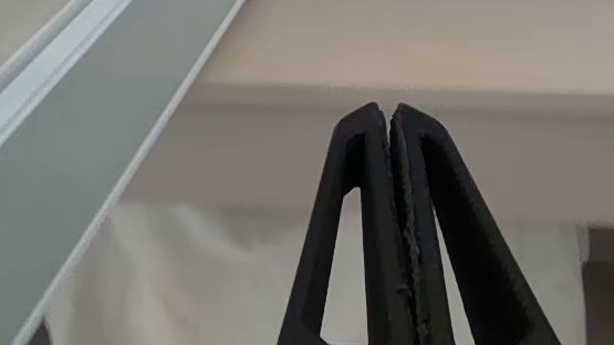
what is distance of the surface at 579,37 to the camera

41.7cm

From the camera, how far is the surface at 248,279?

65.4cm

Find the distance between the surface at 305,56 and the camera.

41.5cm

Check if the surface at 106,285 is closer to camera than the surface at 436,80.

No

